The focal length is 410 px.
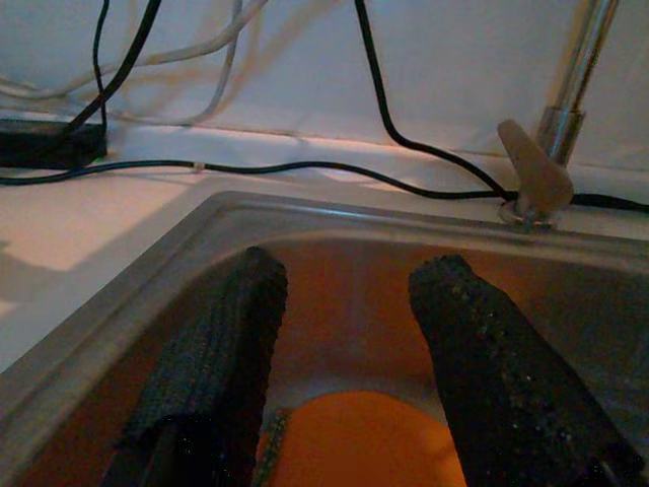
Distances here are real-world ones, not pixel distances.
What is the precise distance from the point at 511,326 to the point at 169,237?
0.236 metres

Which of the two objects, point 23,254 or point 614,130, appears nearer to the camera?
point 23,254

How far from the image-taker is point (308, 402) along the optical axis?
13.92 inches

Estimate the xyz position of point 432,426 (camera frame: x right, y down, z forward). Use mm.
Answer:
(91, 156, 336)

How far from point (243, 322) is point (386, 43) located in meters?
0.328

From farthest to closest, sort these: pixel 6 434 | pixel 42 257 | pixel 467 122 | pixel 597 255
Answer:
1. pixel 467 122
2. pixel 597 255
3. pixel 42 257
4. pixel 6 434

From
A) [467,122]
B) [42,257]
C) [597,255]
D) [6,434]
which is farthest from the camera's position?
[467,122]

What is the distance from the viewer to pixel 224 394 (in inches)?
2.37

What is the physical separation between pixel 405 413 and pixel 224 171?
27.3 centimetres

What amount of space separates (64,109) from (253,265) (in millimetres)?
425

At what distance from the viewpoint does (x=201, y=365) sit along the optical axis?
0.063 m

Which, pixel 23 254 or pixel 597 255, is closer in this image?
pixel 23 254

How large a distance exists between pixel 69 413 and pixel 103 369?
0.022 meters

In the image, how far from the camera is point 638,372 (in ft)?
1.071

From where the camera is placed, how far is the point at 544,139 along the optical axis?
0.305m

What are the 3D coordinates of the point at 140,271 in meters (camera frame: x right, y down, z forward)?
(-0.103, 0.018, 0.228)

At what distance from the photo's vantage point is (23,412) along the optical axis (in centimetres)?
14.4

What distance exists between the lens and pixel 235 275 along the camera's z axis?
0.086 metres

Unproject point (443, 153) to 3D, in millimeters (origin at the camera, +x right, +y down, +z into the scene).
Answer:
(107, -76, 361)

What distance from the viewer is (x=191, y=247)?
0.260 meters

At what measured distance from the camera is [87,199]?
1.046 feet

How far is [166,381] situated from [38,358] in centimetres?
14.3
